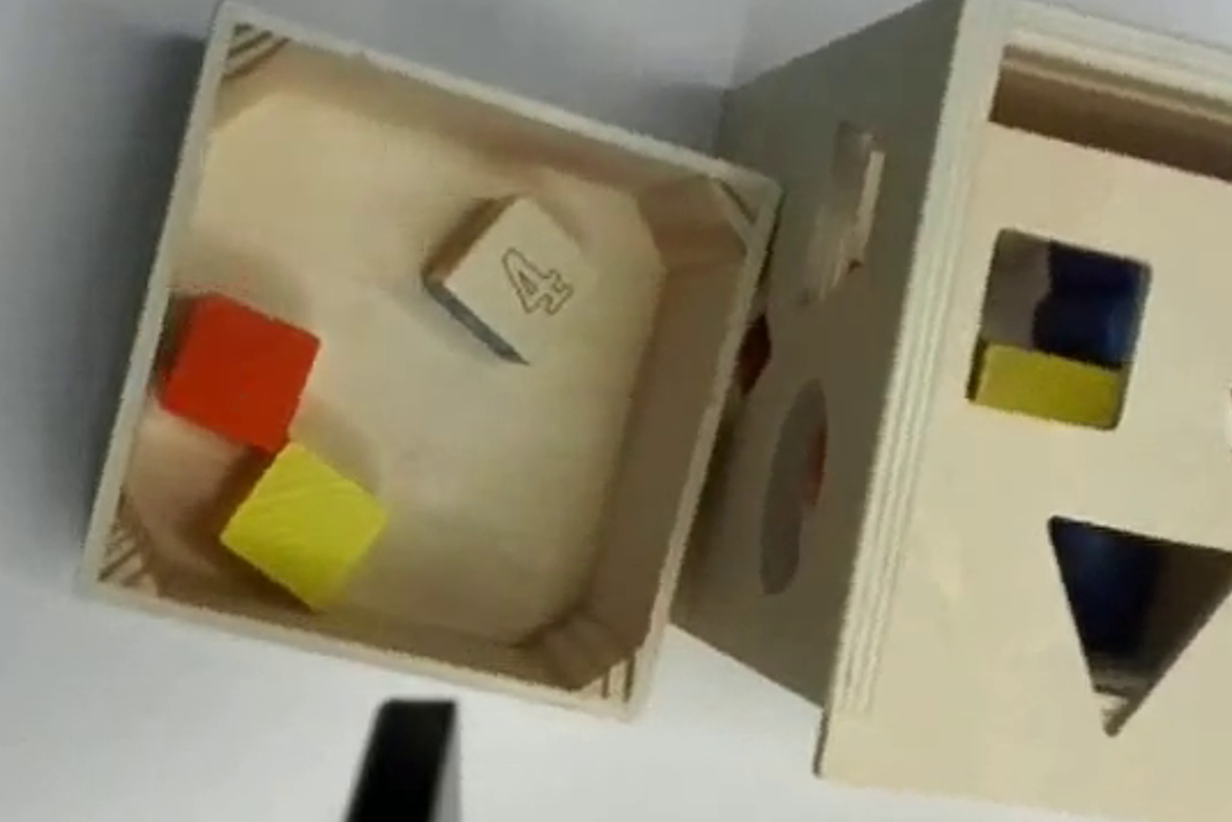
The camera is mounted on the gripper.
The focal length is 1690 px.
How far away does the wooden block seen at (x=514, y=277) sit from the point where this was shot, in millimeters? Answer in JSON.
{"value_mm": 412}
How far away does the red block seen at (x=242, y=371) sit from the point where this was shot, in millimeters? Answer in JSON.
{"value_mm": 400}
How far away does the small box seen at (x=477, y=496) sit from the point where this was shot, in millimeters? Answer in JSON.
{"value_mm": 448}
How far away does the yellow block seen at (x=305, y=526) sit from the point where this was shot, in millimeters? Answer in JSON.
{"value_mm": 410}
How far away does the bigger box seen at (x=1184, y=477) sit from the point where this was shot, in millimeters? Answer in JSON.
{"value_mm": 353}
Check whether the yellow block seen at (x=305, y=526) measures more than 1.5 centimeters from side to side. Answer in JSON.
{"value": true}
